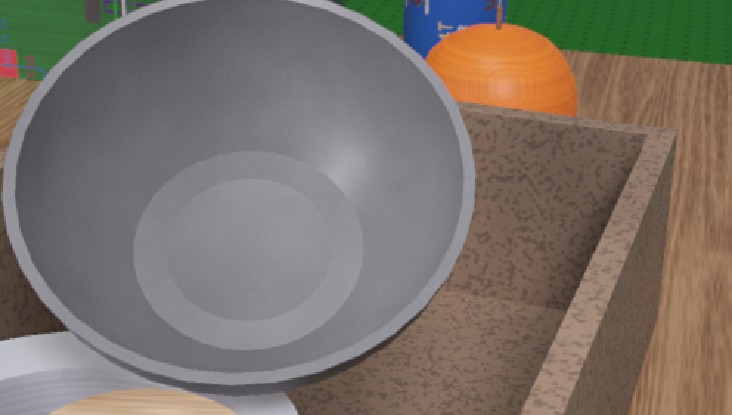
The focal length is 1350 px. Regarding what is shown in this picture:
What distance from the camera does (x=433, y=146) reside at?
0.369 m

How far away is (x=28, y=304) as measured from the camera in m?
0.446

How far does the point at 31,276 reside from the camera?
32.8 cm

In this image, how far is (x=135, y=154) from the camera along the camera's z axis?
386 mm

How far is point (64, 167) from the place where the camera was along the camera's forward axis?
1.206 ft

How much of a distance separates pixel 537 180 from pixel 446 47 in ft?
0.430

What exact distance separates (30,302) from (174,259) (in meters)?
0.089

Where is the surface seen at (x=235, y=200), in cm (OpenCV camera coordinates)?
(-3.7, -0.2, 38.9)

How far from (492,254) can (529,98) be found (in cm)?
10.4

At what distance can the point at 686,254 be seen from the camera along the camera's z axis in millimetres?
542

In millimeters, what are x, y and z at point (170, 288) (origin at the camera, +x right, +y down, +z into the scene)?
(-53, 22, 374)

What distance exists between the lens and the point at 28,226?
1.132 feet

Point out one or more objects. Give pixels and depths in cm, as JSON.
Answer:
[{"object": "bowl", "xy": [239, 191], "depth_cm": 39.1}]

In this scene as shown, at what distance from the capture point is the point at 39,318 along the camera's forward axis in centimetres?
45.3
